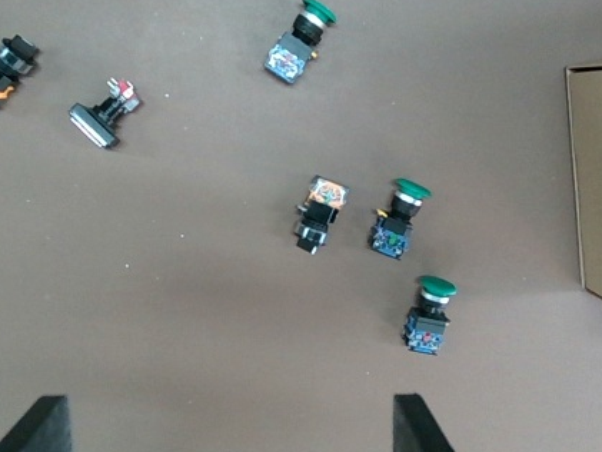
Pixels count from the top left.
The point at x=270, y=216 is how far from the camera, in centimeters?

Approximately 57.8 cm.

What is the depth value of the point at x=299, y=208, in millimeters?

Depth: 577 mm.

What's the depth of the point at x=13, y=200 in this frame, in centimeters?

Around 55.1 cm.

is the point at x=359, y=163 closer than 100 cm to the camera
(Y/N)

Y.

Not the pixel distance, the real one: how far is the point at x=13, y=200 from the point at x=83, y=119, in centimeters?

It comes to 12.2 cm.

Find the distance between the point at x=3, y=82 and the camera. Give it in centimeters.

Around 50.3 cm.

